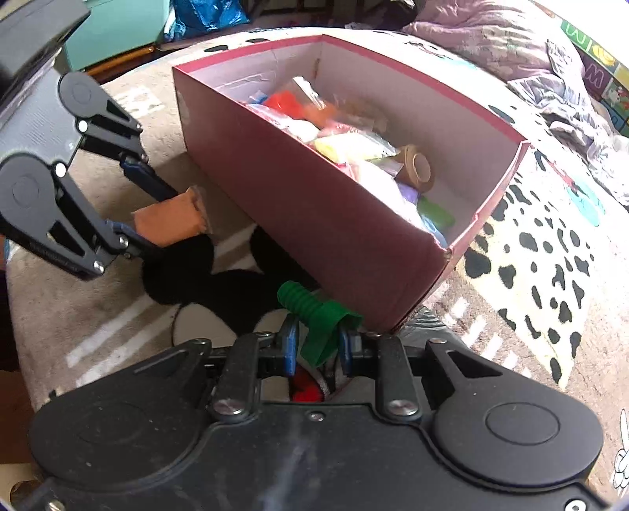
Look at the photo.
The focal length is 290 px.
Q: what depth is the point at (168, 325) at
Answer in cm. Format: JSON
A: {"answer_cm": 18.8}
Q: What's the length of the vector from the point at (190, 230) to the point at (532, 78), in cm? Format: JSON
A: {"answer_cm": 106.0}
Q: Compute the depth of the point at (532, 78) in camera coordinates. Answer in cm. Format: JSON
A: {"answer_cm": 62.2}
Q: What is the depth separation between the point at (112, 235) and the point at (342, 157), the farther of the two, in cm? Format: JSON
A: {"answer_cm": 7.9}
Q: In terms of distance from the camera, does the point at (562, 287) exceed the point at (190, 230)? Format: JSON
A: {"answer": true}
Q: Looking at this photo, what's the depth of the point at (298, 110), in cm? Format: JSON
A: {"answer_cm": 28.3}
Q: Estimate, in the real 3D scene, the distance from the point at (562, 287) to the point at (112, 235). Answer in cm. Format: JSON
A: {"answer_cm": 42.2}
